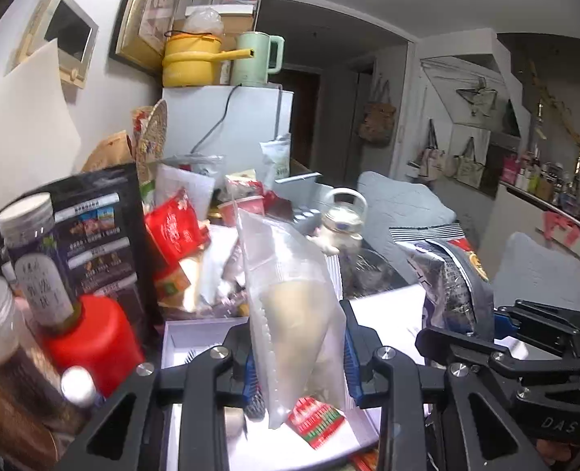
How far into the scene is the surface at column 337, row 123, counting from the camera, in inches? Digits only.
=> 125.4
Would you say the surface at column 251, row 242 or the surface at column 308, row 189 is farther from the camera?
=> surface at column 308, row 189
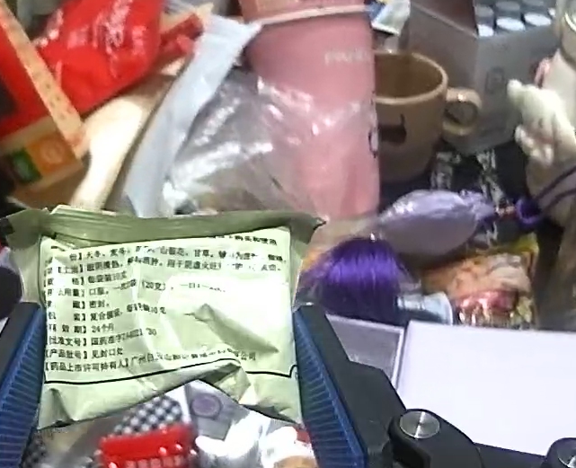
How far into the scene is the surface at column 205, row 409, counting from the camera, in inches? Digits only.
=> 7.5
Would you say the surface at column 559, row 257 or the surface at column 155, row 65 is farther from the camera?
=> surface at column 155, row 65
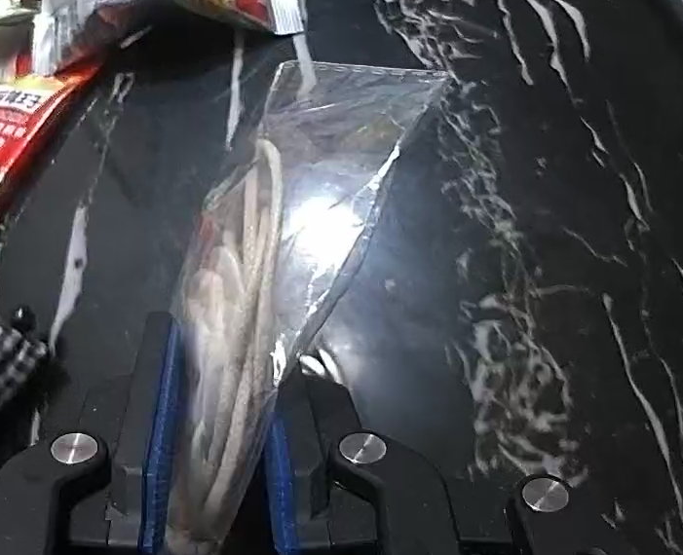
How far into the scene is the surface at column 348, row 29, counting from the camera, in inches? Digits only.
=> 9.5
Would you say the surface at column 64, row 519 or the surface at column 577, row 93 is farther from the camera?
=> surface at column 577, row 93
